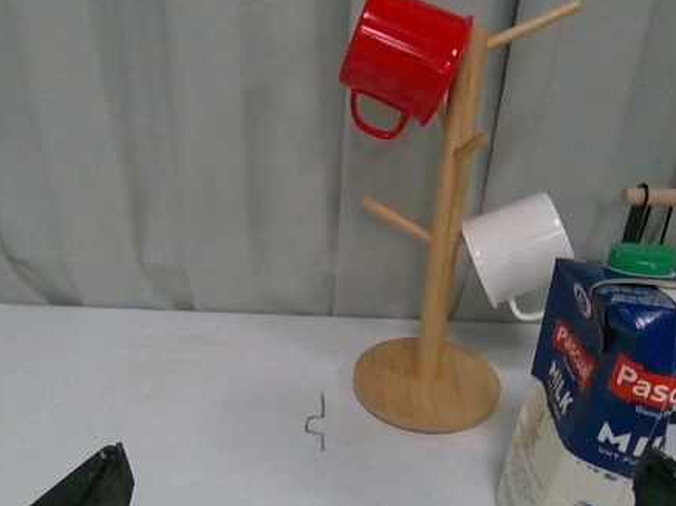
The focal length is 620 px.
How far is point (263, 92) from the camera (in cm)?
49.6
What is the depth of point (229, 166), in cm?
53.0
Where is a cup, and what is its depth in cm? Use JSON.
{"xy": [409, 42], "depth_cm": 37.0}
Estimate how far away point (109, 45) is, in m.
0.483
